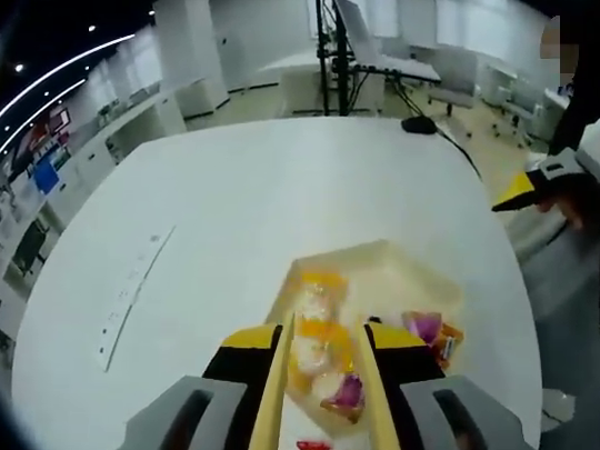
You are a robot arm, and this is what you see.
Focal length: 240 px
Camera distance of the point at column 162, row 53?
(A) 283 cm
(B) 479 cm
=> A
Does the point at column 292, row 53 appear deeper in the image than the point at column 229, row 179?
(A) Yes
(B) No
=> A
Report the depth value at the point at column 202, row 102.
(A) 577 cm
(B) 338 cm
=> B
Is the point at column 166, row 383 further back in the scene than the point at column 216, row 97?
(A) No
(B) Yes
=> A
